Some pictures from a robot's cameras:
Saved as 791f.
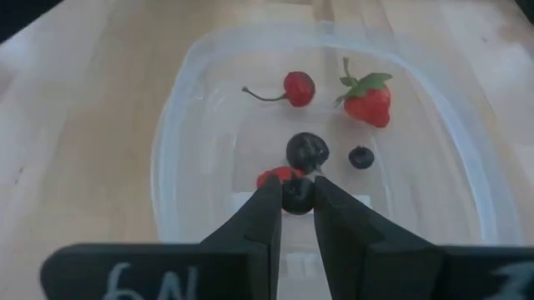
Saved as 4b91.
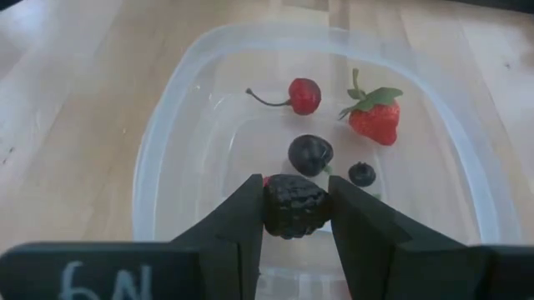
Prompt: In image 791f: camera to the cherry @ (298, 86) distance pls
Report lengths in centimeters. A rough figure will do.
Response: 19 cm

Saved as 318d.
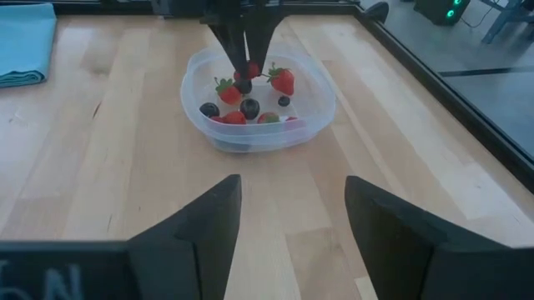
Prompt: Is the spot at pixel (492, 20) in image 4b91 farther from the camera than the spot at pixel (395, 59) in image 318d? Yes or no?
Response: No

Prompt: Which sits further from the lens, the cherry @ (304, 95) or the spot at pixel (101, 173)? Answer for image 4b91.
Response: The cherry @ (304, 95)

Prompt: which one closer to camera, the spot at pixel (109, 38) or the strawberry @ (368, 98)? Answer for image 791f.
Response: The strawberry @ (368, 98)

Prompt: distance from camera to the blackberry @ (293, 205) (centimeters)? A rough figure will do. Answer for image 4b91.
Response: 11 cm

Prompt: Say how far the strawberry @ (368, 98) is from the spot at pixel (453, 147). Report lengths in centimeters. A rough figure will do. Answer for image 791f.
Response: 7 cm

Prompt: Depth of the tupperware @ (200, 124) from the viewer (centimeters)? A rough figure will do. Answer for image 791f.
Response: 19 cm

